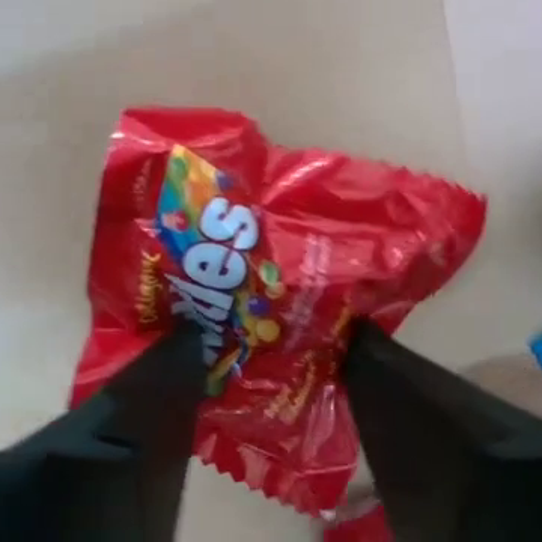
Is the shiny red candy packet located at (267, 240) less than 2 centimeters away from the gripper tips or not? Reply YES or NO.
NO
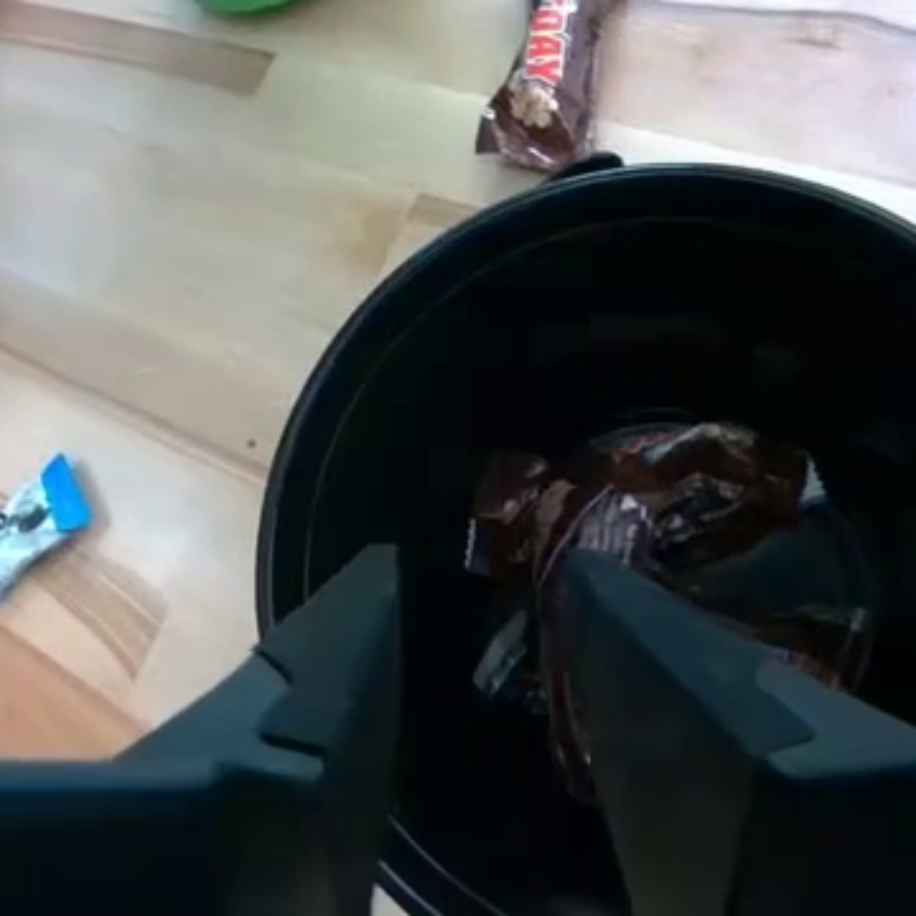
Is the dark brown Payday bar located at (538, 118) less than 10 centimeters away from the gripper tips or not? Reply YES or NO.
NO
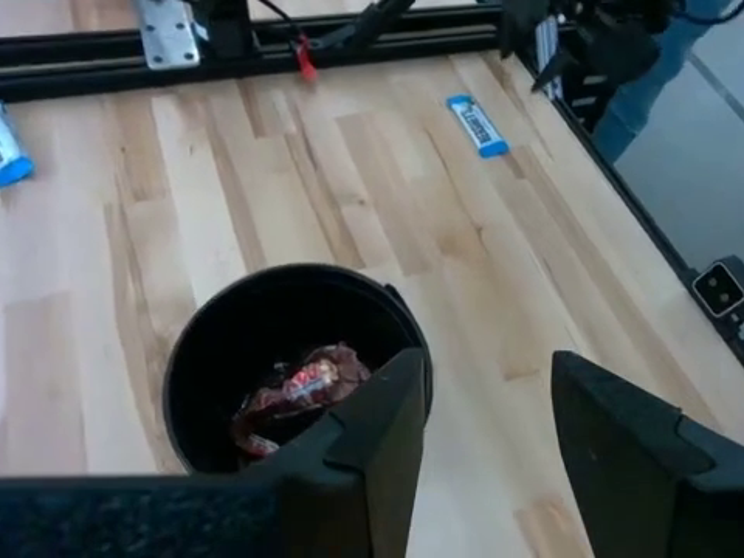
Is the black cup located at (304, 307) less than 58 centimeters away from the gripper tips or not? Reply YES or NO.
YES
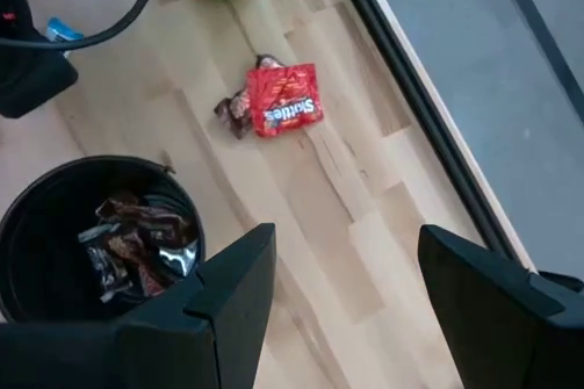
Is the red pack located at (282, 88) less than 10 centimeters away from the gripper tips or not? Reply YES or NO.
NO
